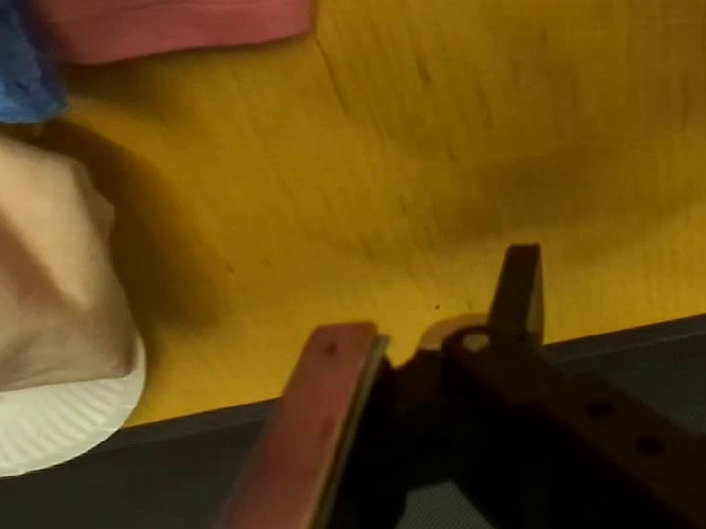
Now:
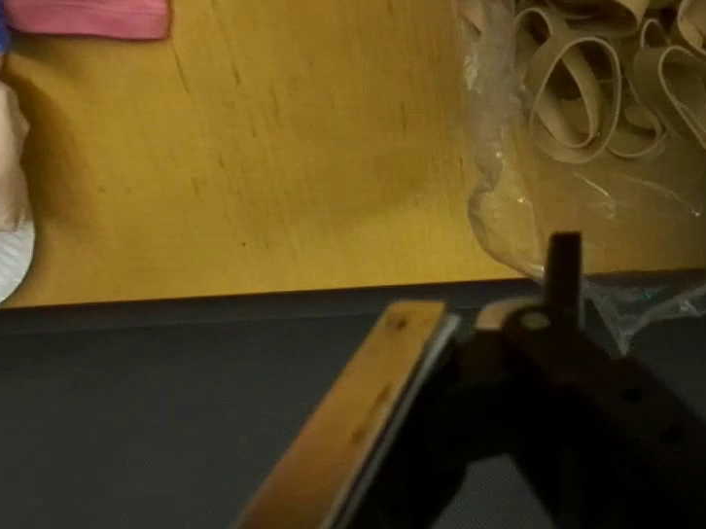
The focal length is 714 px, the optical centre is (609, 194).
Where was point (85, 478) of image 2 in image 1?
out of view
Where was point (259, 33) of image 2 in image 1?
[461, 0]
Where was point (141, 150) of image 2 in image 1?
[282, 206]
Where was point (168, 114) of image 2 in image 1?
[320, 149]
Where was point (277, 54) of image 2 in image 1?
[491, 32]
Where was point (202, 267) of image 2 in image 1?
hidden
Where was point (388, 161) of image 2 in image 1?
[653, 169]
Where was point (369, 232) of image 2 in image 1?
[615, 267]
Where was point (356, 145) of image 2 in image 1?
[608, 153]
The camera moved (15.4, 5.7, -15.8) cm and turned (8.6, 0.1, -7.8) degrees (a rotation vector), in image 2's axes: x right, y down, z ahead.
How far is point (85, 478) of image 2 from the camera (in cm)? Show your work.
Same point in image 1: out of view, so can't triangulate
Depth ≈ 45.2 cm
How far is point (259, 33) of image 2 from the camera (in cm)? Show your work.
Same point in image 1: (461, 0)
Lens distortion: small
Without the rotation = (461, 0) rotated by (-8.6, -0.1, 7.8) degrees = (484, 93)
Parallax in x = 484 − 259 = 225 px
Pixels from centre = 484 − 609 = -125 px
Depth = (focal length × move right − pixels from centre × move ahead) / parallax = (714 × 15.4 − (-125) × (-15.8)) / 225 = (10995.6 − 1975) / 225 = 9020.6 / 225 = 40.1 cm
